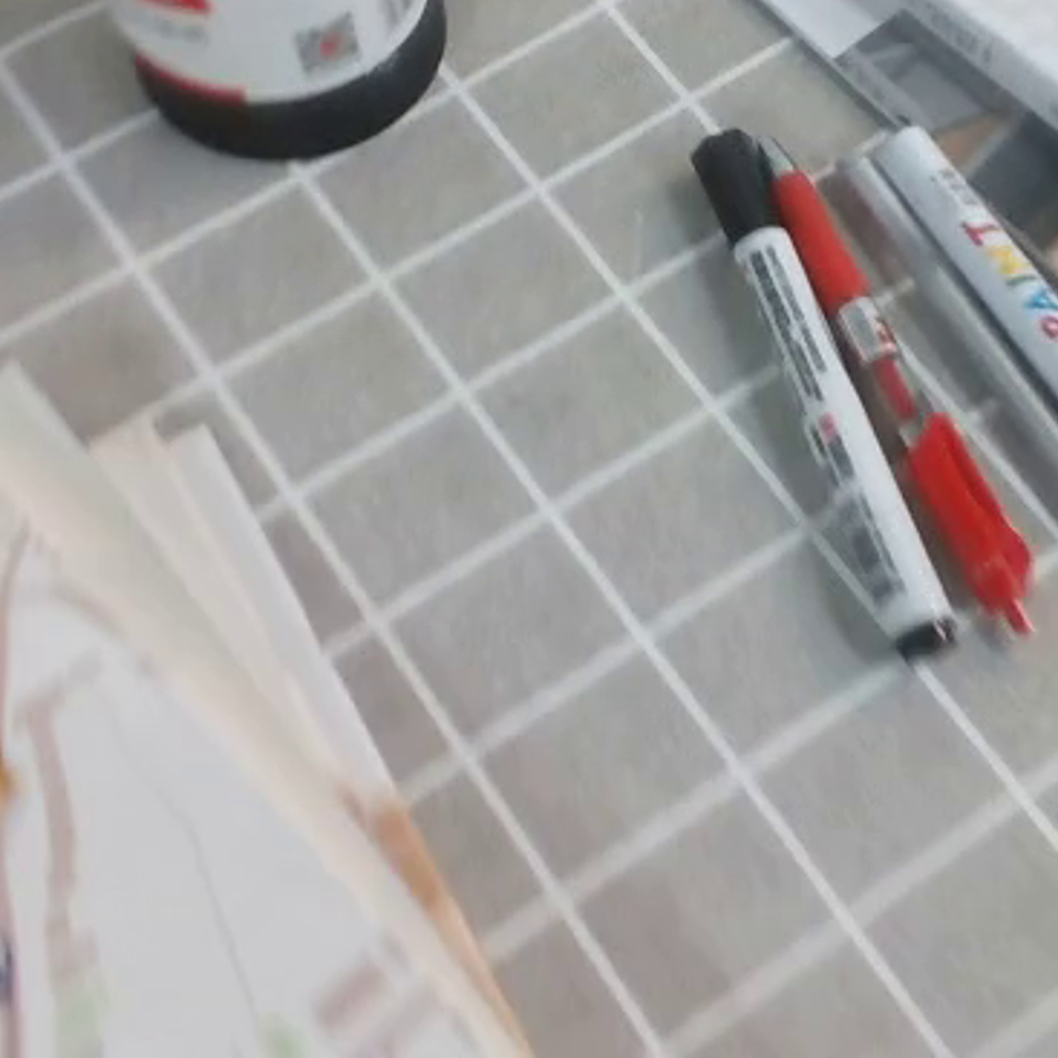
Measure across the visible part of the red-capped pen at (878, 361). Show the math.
Real size ≈ 12.4 cm
Edges: (773, 181), (1025, 611)
Size in pixels = sqrt((1025 - 773)^2 + (611 - 181)^2) = 498 px
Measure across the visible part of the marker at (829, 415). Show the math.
Real size ≈ 14.1 cm
Edges: (715, 138), (929, 654)
Size in pixels = sqrt((929 - 715)^2 + (654 - 138)^2) = 559 px
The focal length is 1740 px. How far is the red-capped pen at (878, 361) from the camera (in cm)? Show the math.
Distance from the camera = focal length * real size / size in pixels = 1740 * 12.4 / 498 = 43.3 cm
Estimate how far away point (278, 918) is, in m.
0.338
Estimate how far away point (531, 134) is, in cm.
46.2
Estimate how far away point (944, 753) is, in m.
0.390
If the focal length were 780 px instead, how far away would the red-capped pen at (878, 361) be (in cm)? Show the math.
Distance from the camera = focal length * real size / size in pixels = 780 * 12.4 / 498 = 19.4 cm
